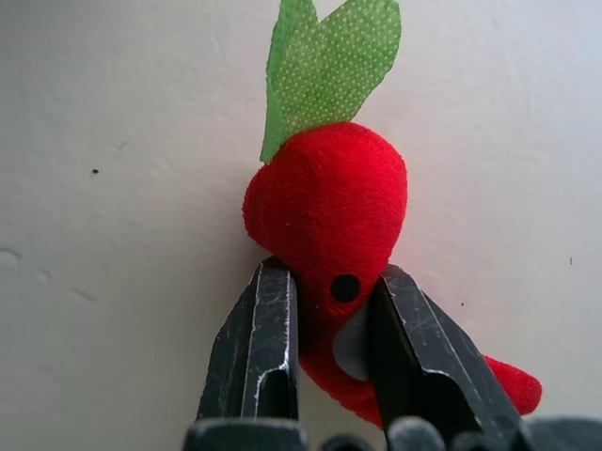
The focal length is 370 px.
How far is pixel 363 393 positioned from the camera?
8.3 cm

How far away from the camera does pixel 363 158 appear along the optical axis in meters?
0.078

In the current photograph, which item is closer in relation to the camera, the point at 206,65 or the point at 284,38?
the point at 284,38

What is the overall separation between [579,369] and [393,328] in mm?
97

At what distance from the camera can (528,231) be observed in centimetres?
12.2

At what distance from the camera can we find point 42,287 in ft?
0.332

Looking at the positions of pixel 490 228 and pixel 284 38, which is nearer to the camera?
pixel 284 38

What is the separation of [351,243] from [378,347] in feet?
0.072

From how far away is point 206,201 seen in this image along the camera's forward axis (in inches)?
4.28

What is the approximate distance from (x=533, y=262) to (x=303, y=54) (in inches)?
3.99

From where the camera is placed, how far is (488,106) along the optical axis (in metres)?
0.124

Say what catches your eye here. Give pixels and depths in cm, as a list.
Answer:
- red chili pepper (329,211): 7.3 cm

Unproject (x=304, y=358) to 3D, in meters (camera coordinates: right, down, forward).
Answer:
(0.002, 0.030, 0.084)

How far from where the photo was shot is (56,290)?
0.102 metres

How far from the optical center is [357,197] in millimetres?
74

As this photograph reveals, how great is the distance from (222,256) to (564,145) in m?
0.121

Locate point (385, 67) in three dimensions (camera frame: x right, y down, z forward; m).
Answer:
(0.020, -0.036, 0.084)
